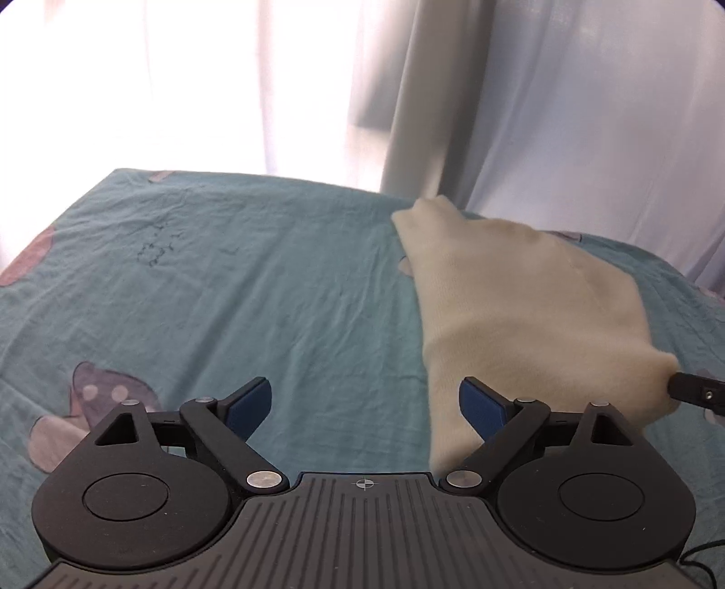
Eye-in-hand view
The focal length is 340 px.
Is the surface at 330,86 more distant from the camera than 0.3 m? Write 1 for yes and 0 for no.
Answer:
1
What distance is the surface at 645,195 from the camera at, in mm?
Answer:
~425 mm.
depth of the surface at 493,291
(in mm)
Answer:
~243 mm.
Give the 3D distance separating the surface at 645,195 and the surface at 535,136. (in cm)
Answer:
~25.5 cm.
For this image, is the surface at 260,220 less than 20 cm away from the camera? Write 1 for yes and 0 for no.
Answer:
0
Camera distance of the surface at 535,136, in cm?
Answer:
~41.2 cm.
